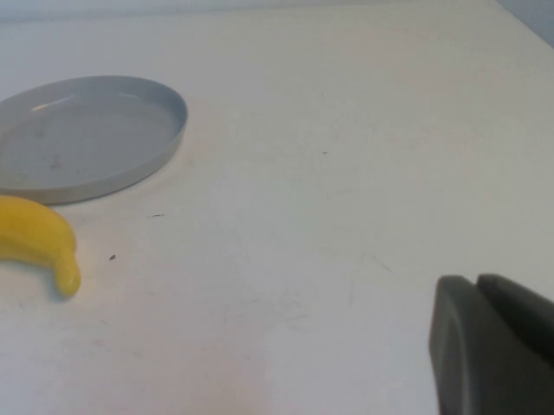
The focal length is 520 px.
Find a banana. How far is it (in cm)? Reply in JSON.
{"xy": [37, 237], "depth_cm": 32.8}
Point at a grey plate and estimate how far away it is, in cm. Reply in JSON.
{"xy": [81, 138], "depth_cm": 46.7}
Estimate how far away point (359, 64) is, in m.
0.598
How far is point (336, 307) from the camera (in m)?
0.310
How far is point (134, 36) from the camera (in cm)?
69.2
